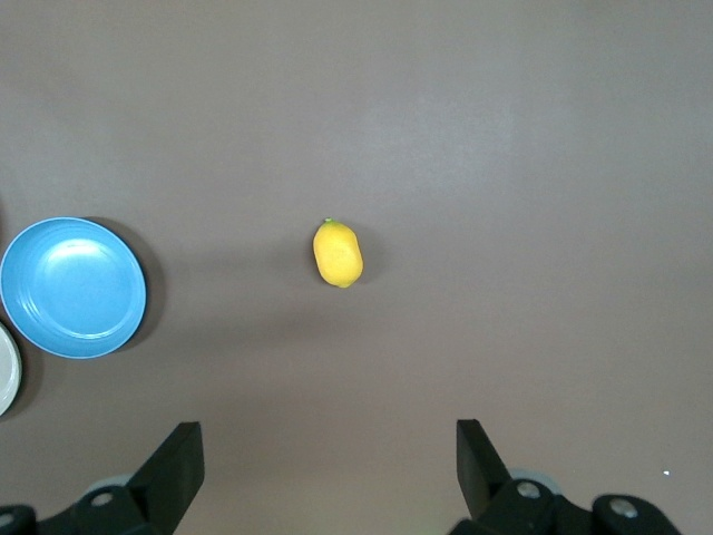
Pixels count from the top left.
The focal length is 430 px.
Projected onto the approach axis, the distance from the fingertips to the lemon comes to 397mm.
